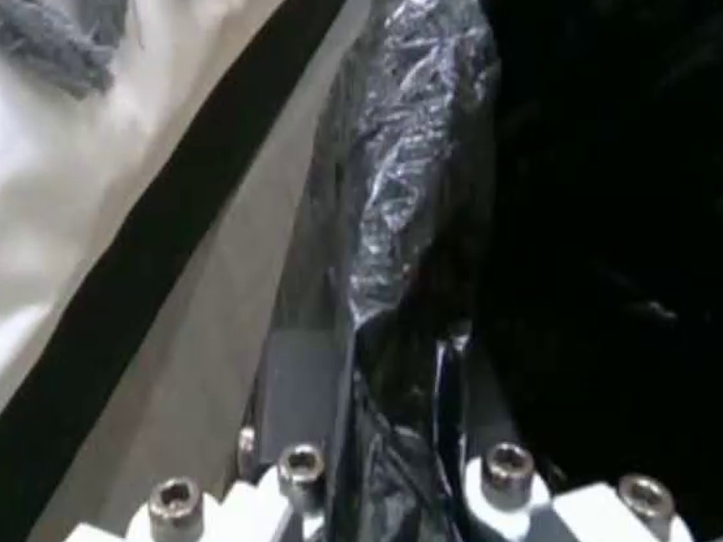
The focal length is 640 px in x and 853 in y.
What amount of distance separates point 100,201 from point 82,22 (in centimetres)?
6.6

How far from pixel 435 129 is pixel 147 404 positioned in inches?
15.82

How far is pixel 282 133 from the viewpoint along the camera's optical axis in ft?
1.85

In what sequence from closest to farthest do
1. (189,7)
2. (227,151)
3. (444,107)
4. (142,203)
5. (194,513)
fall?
(194,513) → (444,107) → (189,7) → (142,203) → (227,151)

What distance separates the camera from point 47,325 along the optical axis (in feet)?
1.01

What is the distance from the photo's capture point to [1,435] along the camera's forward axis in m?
0.32

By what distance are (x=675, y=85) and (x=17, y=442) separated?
1.093 feet

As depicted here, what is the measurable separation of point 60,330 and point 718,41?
0.32 metres

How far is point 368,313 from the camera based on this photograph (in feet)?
0.32

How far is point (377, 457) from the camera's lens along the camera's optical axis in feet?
0.30

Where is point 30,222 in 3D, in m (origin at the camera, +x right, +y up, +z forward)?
(-0.144, 0.016, 0.265)

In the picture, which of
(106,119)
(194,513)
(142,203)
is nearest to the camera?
(194,513)

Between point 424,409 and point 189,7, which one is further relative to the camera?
point 189,7

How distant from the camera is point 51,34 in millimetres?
256

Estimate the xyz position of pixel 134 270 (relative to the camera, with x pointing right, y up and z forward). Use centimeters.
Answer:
(-15.0, 0.0, 40.9)

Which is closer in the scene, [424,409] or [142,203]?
[424,409]

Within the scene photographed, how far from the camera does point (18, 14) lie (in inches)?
9.63

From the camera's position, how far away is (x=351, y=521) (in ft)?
0.29

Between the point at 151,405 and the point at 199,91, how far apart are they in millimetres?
182

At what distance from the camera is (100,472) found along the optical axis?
0.43 metres

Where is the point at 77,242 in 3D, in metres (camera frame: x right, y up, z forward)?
(-0.142, 0.011, 0.307)

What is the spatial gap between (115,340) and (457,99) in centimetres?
34.5
